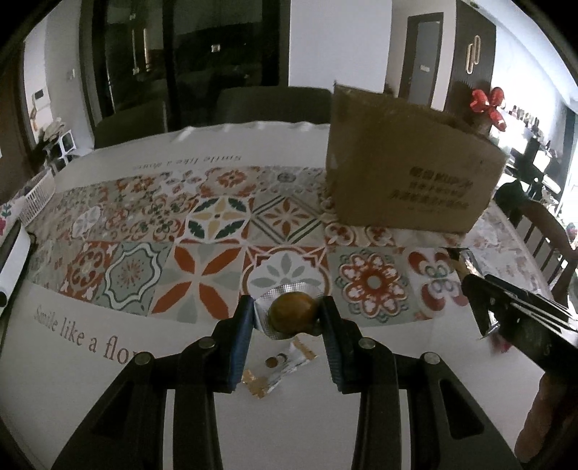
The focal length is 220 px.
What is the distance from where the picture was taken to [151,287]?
0.654 ft

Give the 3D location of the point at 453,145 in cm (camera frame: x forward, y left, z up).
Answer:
(16.7, -17.7, 10.6)

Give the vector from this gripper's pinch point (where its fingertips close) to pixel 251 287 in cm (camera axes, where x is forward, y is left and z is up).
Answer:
(7.5, 3.3, -0.5)

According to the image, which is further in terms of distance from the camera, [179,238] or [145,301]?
[179,238]

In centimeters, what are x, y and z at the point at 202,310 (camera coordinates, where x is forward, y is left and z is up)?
(18.7, 7.7, -5.8)

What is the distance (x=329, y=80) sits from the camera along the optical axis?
3.341 feet

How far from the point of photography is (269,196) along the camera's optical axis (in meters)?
0.31

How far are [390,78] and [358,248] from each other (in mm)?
3819

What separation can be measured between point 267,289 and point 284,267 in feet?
0.10

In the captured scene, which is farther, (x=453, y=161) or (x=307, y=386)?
(x=453, y=161)

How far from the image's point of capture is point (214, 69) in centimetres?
101.5

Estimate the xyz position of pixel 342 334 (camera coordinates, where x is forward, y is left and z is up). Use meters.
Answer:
(0.084, -0.023, -0.036)

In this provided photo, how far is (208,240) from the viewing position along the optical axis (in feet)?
0.81

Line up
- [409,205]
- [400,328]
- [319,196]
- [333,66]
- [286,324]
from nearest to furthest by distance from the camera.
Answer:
[286,324] → [400,328] → [409,205] → [319,196] → [333,66]

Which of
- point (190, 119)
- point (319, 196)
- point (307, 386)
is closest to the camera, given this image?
point (307, 386)

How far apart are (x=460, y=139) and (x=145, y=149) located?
673 mm

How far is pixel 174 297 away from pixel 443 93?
110.08 inches

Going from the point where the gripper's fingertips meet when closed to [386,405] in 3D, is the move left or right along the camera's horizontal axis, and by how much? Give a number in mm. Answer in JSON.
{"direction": "right", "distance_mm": 28}

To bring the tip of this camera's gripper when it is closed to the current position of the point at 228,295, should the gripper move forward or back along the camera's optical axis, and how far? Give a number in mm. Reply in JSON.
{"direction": "forward", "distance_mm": 69}

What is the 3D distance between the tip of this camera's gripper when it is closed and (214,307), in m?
0.09

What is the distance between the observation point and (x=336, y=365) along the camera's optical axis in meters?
0.07

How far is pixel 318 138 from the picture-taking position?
48.0 cm

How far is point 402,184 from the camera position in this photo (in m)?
0.21

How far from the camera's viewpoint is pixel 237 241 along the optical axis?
0.812 feet

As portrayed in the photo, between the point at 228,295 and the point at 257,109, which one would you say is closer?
the point at 228,295

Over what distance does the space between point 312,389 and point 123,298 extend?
20.7cm

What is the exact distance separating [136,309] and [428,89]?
3.43 metres
